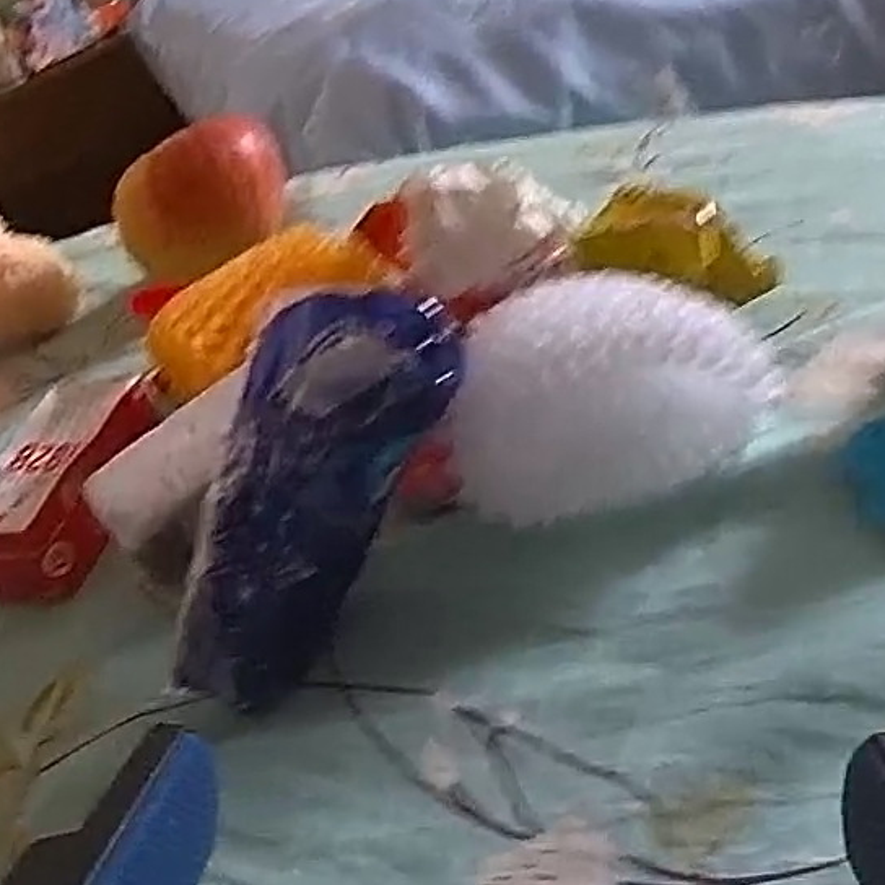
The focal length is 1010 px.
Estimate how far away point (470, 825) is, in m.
0.194
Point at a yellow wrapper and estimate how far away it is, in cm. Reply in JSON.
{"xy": [667, 235], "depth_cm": 29.3}
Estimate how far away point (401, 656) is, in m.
0.239
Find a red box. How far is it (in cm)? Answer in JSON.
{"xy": [26, 536], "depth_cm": 28.5}
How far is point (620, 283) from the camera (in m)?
0.255
